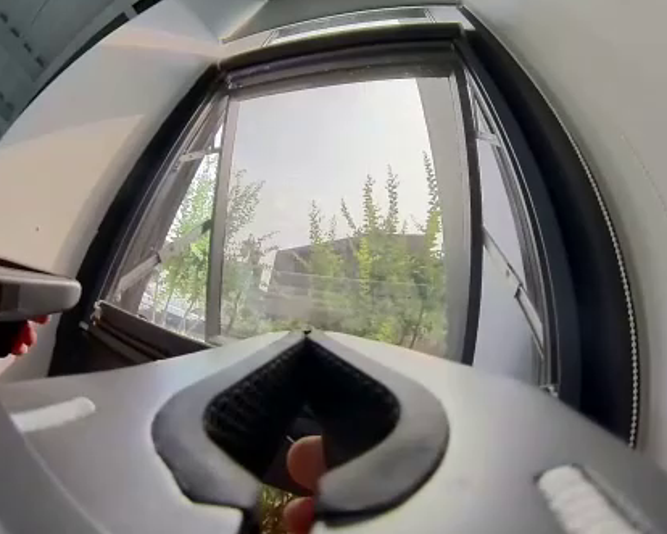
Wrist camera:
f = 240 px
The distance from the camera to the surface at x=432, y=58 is 18.3 inches.
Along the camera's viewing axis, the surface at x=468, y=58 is 14.8 inches out.
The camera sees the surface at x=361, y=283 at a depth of 24.2 inches.
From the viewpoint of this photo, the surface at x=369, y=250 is 23.7 inches away.
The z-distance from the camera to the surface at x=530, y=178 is 10.7 inches.
